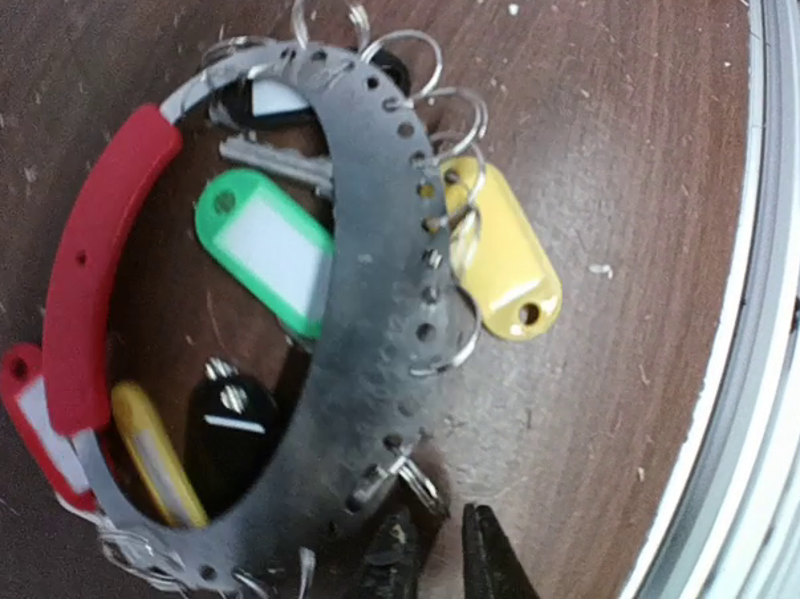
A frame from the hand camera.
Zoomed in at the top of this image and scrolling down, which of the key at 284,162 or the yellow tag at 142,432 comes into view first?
the key
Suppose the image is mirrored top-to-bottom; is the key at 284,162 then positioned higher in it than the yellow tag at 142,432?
no
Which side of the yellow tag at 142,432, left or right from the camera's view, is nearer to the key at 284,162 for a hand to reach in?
right
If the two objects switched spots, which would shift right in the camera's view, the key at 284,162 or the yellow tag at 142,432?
the yellow tag
